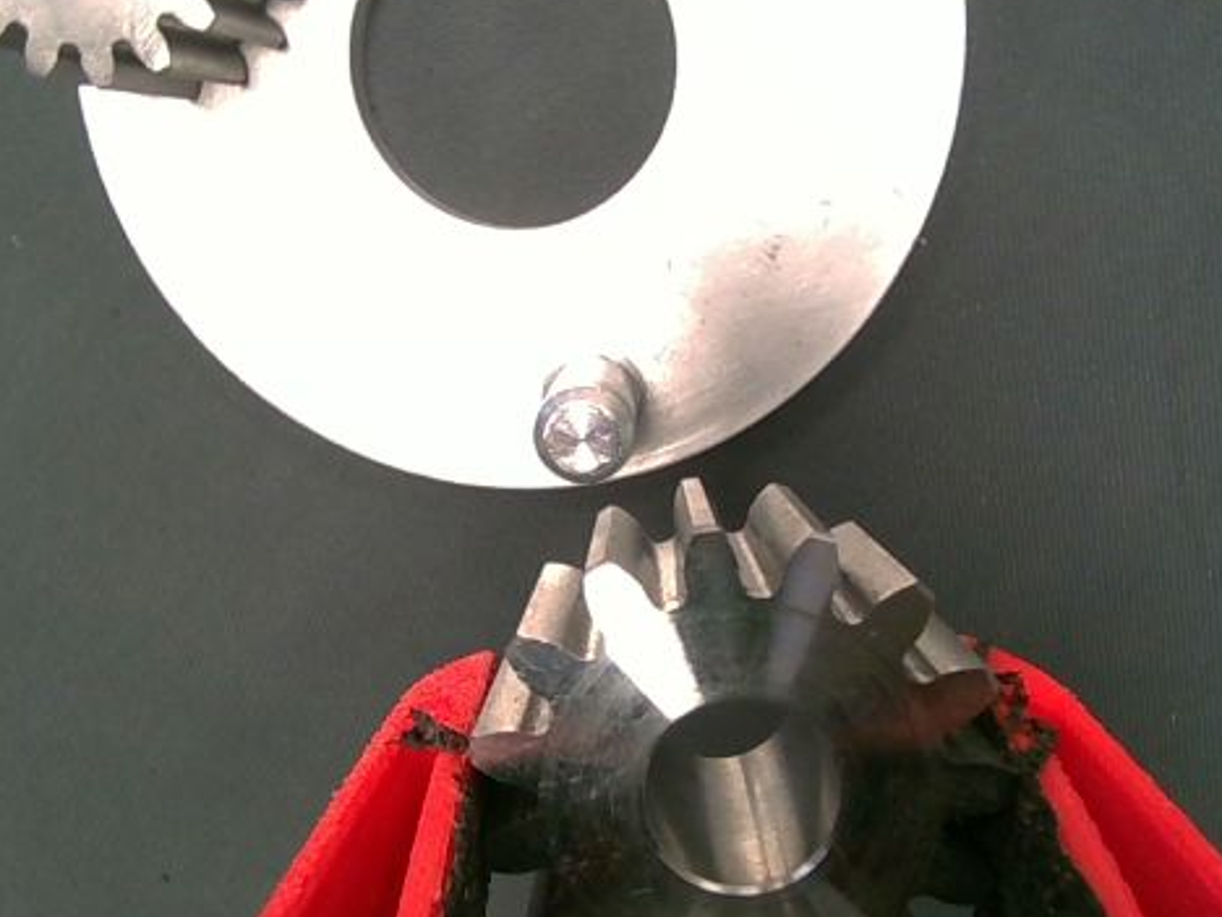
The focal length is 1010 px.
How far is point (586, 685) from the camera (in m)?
0.076
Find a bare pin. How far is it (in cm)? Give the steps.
Position in the image: (578, 424)
Edges: (540, 409), (634, 428)
Size in the image = √((634 - 540)² + (428 - 409)²) = 96 px
Actual size ≈ 1.4 cm
Depth = focal length · actual size / size in the image = 1010 · 1.4 / 96 = 14.7 cm
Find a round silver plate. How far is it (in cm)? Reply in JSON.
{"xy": [805, 189], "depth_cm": 16.0}
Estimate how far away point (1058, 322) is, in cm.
17.0
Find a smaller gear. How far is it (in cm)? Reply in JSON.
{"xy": [737, 785], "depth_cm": 8.0}
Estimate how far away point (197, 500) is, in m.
0.180
